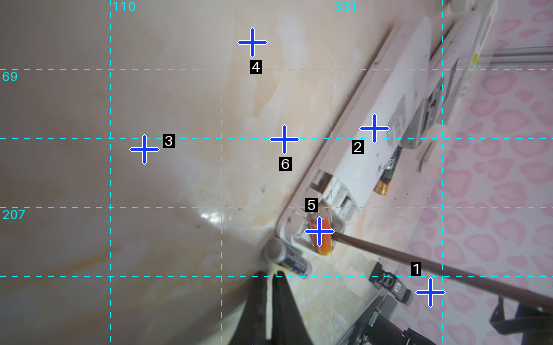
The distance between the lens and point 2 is 3.7 in.
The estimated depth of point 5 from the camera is 3.6 in.
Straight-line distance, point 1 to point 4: 34.5 in.
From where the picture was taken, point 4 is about 2.1 in away.
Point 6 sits 3.0 in from the camera.
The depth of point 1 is 24.7 in.
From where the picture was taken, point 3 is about 1.8 in away.
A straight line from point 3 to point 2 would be 3.7 in long.
